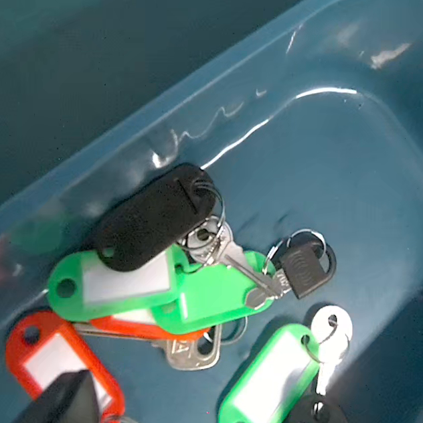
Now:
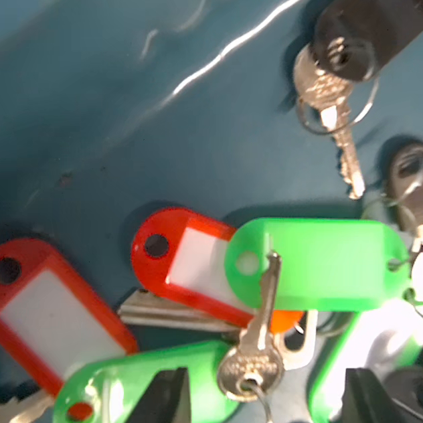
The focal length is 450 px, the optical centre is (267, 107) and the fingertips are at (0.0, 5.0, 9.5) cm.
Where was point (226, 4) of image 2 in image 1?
[192, 147]
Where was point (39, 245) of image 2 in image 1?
[54, 317]
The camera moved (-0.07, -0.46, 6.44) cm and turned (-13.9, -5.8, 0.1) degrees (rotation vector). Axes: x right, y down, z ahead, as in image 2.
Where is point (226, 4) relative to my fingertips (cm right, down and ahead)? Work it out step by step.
In image 1: (192, 147)
Lens distortion: small, but non-square pixels can throw off triangulation
Estimated depth ≈ 10.9 cm
Right of the camera ≈ -1.0 cm
Down from the camera ≈ -2.3 cm
Offset = (right, down, depth) − fingertips = (-1.0, -2.3, 10.9) − (0.0, 5.0, 9.5) = (-1.0, -7.3, 1.4) cm
Would closing now pinch that exact spot? no
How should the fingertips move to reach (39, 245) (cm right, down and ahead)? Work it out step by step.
In image 1: (54, 317)
Lens distortion: small
Without the rotation = (54, 317) rotated by (13.9, 5.8, -0.1) degrees = (121, 190)
Parallax in x = 121 − 39 = 82 px
Pixels from centre = 121 − 267 = -146 px
Depth = (focal length × move right − pixels from centre × move ahead) / parallax = (450 × (-0.07) − (-146) × 6.44) / 82 = (-31.5 − (-940.24)) / 82 = 908.74 / 82 = 11.1 cm
Right of the camera ≈ -5.6 cm
Down from the camera ≈ 3.2 cm
Offset = (right, down, depth) − fingertips = (-5.6, 3.2, 11.1) − (0.0, 5.0, 9.5) = (-5.6, -1.8, 1.6) cm
Would closing now pinch that exact spot? no
